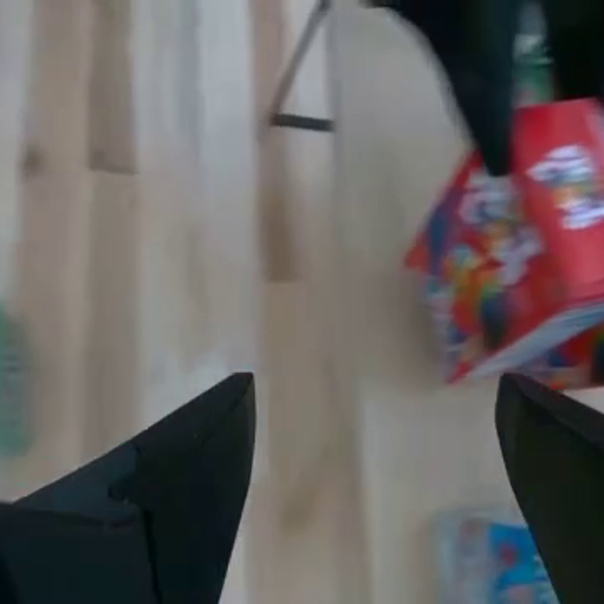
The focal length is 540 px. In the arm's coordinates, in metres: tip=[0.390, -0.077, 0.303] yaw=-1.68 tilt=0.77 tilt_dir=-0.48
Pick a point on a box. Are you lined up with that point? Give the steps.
Box: pixel (544, 249)
Going straight down, the gripper lands at: (197, 470)
Offset right in the picture ≈ 0.075 m
Offset up in the picture ≈ 0.059 m
Picture right, in the arm's axes = (cos(yaw), sin(yaw)) = (cos(-1.68), sin(-1.68)) = (-0.109, -0.994)
Picture up, in the arm's axes = (-sin(yaw), cos(yaw)) = (0.994, -0.109)
Move = offset right × picture right + offset up × picture up = 0.075 × (-0.109, -0.994) + 0.059 × (0.994, -0.109) = (0.050, -0.081) m
New position = tip + move = (0.390, -0.077) + (0.050, -0.081) = (0.440, -0.158) m
Distance to move = √(0.050² + (-0.081)²) = 0.095 m
Lined up (within 0.02 m)? 0.095 ≥ 0.02, so no
